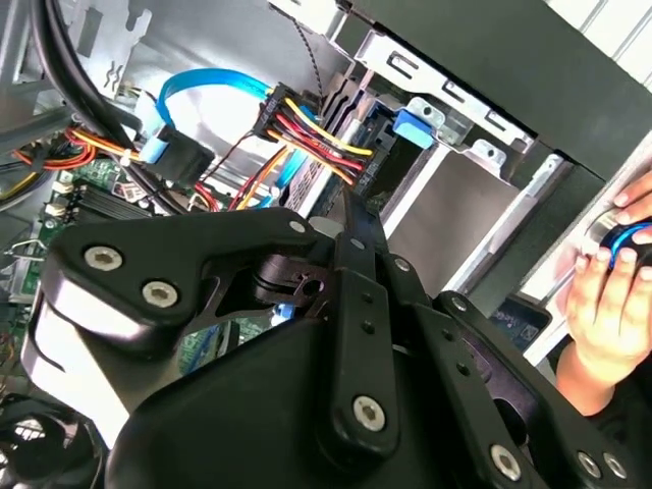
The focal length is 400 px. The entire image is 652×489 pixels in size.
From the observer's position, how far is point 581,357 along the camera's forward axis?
414 millimetres

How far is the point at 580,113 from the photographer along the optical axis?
0.518 feet

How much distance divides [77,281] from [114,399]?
2.0 cm

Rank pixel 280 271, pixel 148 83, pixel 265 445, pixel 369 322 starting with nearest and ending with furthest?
pixel 265 445 < pixel 369 322 < pixel 280 271 < pixel 148 83

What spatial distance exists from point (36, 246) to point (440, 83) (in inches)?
12.81

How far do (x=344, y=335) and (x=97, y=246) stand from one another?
1.90 inches

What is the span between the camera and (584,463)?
3.04 inches

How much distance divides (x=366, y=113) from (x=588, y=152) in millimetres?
94

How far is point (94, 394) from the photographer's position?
67mm

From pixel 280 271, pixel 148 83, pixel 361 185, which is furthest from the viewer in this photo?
pixel 148 83

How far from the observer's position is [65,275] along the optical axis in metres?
0.064

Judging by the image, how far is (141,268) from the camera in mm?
72

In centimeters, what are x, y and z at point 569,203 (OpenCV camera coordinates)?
(10.7, -1.7, 17.5)

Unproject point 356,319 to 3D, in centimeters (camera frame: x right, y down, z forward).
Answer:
(0.6, 1.6, 8.3)

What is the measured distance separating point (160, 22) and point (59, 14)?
131 millimetres

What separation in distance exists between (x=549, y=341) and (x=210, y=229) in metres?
0.478

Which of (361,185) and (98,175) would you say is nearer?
(361,185)

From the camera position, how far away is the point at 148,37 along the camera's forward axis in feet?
0.930

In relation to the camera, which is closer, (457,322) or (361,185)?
(457,322)

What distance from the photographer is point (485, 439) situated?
6.7cm

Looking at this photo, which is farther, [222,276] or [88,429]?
[88,429]

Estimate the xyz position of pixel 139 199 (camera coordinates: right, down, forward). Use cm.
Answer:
(-14.2, -3.3, 30.7)

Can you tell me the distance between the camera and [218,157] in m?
0.329
